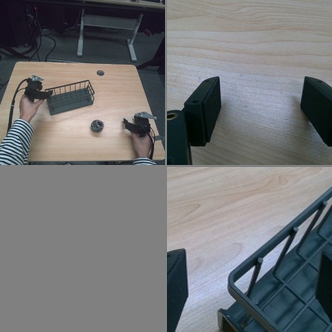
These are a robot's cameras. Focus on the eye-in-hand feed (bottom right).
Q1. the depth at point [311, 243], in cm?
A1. around 24.4cm

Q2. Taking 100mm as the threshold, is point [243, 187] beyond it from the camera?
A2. yep

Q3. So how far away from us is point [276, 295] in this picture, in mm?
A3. around 209mm

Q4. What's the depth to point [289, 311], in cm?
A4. around 20.4cm

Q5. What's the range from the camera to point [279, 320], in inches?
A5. around 7.8in

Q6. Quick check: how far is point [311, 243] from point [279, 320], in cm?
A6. around 8.8cm

